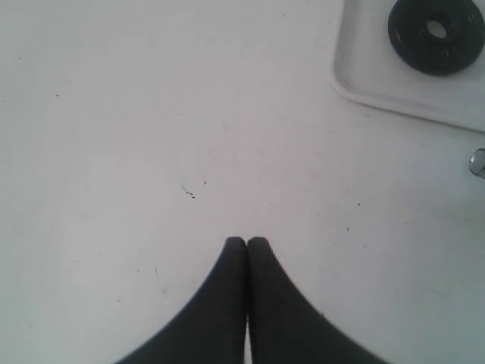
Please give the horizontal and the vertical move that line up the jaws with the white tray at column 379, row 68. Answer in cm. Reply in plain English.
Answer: 13.4 centimetres to the right and 3.1 centimetres up in the gripper's own frame.
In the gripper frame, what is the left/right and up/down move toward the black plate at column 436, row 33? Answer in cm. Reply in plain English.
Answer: Needs 19.1 centimetres to the right and 6.3 centimetres up to point at the black plate at column 436, row 33.
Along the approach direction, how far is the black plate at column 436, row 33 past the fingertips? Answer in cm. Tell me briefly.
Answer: 29.4 centimetres.
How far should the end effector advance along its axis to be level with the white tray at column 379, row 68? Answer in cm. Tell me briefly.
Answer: 27.9 centimetres in the pointing direction.
